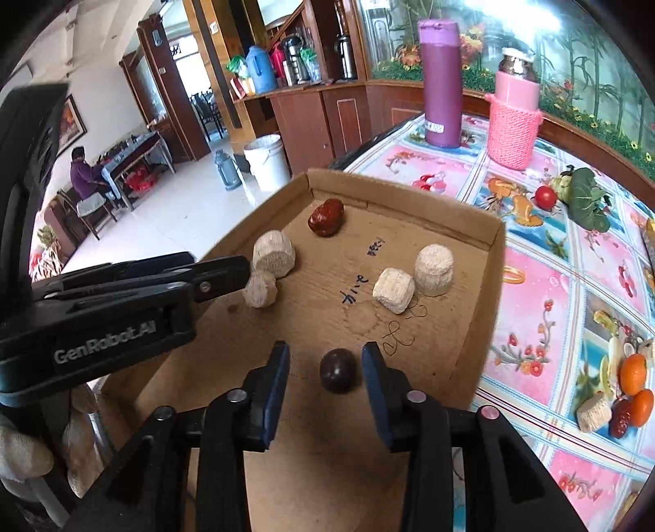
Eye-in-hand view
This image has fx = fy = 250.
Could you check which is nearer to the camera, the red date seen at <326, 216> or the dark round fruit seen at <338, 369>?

Of the red date seen at <326, 216> and the dark round fruit seen at <338, 369>, the lower depth value goes to the dark round fruit.

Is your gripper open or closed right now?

It's open.

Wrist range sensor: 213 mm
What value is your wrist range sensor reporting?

213 mm

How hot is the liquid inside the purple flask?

Can't tell from the photo.

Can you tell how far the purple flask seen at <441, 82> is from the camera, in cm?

In this image, the depth of the purple flask seen at <441, 82> is roughly 24.6 centimetres.

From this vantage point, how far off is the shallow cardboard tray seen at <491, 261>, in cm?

Measured from the camera, the shallow cardboard tray seen at <491, 261> is 16.7 centimetres away.

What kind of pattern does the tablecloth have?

It has colourful square panels printed with fruit and plant pictures.

